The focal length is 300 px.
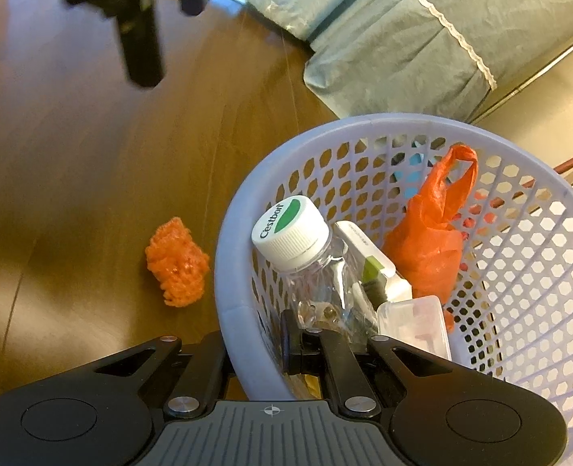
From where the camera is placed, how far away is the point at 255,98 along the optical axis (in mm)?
498

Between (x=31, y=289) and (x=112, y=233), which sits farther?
(x=112, y=233)

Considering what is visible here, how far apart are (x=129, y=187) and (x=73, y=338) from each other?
152 mm

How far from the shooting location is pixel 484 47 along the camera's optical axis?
0.52 m

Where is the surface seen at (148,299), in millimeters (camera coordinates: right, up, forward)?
(-113, -55, 221)

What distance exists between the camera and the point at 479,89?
1.982 ft

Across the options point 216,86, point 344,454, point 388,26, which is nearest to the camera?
point 344,454

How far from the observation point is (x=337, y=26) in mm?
781

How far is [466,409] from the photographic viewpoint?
46mm

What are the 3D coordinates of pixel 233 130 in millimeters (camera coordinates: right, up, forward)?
(-75, 147, 404)

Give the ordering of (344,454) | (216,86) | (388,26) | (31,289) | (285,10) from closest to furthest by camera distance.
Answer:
(344,454)
(31,289)
(216,86)
(388,26)
(285,10)

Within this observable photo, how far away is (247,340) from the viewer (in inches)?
3.23

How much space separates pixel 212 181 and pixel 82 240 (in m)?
0.16

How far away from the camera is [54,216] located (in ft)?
0.63

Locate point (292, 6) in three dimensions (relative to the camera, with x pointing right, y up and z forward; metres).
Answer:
(0.034, 0.745, 0.769)

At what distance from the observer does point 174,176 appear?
29.8cm

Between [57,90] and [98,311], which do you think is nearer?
[98,311]

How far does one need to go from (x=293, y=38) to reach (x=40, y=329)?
3.526 ft

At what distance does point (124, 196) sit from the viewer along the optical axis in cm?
24.8

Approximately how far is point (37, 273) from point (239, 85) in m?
0.45

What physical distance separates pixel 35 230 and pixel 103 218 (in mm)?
65

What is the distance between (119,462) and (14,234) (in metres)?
0.23

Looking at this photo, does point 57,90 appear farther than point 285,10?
No
